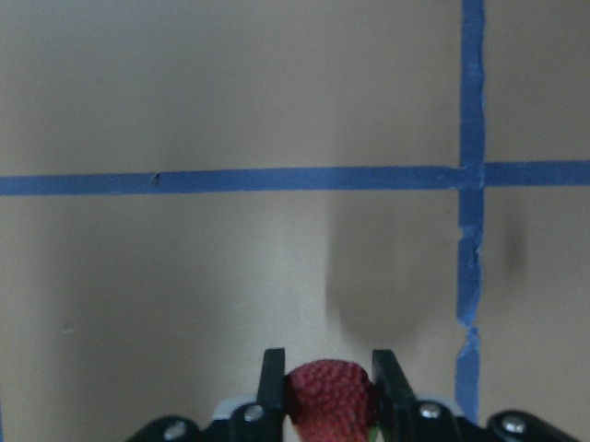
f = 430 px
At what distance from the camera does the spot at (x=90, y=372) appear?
21.2 cm
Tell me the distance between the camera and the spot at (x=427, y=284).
18.0 cm
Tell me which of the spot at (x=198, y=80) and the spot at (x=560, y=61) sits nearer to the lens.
The spot at (x=560, y=61)
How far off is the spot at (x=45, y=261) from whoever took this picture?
21.2 cm
